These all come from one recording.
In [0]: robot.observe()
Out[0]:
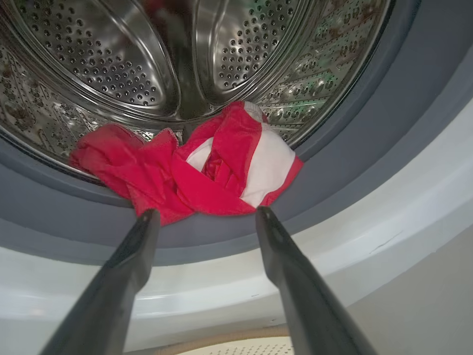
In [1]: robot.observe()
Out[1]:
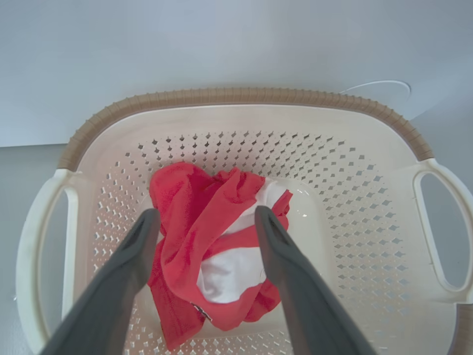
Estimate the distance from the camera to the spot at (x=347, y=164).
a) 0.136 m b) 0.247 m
b
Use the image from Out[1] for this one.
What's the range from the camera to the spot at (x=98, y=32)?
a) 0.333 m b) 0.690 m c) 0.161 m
c
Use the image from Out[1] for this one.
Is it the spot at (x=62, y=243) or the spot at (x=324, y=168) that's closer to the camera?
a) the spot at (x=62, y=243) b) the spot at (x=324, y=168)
a
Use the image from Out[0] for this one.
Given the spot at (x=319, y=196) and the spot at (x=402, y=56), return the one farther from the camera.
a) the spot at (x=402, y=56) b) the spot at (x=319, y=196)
b
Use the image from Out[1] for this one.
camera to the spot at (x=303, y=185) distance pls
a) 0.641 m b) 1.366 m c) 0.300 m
c
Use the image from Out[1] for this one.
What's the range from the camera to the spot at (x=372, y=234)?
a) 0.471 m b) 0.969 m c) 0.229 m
c
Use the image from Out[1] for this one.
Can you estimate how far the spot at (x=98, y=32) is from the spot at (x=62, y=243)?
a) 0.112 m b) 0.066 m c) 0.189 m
c
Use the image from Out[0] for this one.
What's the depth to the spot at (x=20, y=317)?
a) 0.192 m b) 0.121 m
a
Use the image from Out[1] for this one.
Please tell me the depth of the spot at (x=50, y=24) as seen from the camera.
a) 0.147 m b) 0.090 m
a
